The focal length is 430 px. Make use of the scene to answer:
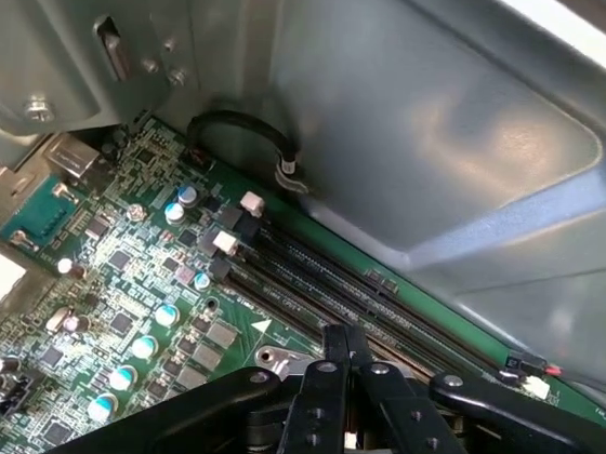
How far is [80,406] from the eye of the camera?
16.6 cm

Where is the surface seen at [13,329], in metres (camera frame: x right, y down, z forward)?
(-0.115, 0.041, 0.168)

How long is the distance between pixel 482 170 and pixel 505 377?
12.4 centimetres

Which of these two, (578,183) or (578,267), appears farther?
(578,267)

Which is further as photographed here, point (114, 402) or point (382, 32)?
point (114, 402)

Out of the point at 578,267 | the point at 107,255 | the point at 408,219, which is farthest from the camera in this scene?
the point at 107,255

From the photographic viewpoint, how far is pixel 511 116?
0.09m

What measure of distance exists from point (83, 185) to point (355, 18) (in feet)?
0.43

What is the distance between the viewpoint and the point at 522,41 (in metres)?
0.07

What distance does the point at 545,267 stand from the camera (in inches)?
5.01

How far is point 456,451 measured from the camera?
74 mm

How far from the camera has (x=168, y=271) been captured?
0.18 metres

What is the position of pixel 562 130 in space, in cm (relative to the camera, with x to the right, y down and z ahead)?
(5.3, -2.0, 8.7)

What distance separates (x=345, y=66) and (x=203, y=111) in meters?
0.08

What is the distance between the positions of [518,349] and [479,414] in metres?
0.12

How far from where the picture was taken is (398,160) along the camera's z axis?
131 millimetres

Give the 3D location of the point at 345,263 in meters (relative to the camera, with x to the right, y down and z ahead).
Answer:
(0.020, 0.017, 0.196)

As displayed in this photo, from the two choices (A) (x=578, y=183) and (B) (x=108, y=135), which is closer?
(A) (x=578, y=183)

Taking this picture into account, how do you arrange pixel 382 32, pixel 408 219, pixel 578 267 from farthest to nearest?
pixel 408 219 → pixel 578 267 → pixel 382 32

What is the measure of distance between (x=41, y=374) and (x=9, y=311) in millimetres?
28

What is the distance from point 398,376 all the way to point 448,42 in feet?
0.26

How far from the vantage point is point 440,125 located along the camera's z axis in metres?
0.11

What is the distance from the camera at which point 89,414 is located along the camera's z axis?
6.51 inches
